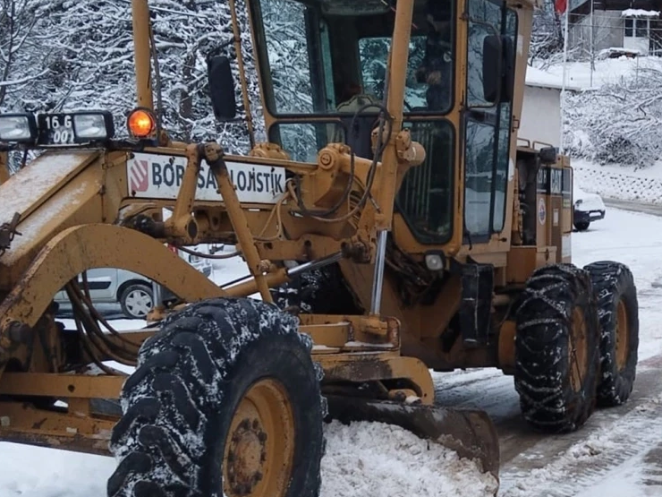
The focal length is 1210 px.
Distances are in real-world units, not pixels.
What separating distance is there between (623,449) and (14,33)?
15.2 m

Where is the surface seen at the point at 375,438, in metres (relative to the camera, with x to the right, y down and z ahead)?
(0.22, 0.95, 6.06)

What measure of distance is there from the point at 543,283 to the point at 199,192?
3273mm

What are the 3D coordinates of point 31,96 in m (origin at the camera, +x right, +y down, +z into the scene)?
(-4.76, -2.43, 19.77)

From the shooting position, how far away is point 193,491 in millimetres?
4022

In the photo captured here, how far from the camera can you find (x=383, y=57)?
7284 millimetres

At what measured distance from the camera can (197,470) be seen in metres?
4.05

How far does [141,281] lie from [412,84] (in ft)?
22.8

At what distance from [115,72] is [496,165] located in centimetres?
1187

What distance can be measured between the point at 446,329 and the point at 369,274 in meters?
1.20

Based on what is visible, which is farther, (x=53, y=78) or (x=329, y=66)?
(x=53, y=78)

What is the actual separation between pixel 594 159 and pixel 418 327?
44.4m

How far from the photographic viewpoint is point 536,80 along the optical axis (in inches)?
1524

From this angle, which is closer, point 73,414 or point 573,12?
point 73,414

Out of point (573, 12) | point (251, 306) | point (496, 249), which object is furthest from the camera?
point (573, 12)

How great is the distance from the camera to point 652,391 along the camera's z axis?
9.27 m

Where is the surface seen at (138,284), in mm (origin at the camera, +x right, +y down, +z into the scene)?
(-2133, 398, 13664)

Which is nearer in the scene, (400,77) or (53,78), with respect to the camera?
(400,77)

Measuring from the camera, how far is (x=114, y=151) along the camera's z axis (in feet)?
15.8

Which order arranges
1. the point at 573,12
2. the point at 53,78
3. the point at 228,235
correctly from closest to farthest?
the point at 228,235
the point at 53,78
the point at 573,12

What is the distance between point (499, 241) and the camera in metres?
7.93

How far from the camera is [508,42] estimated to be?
23.4 ft

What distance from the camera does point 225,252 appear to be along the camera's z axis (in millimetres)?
6232
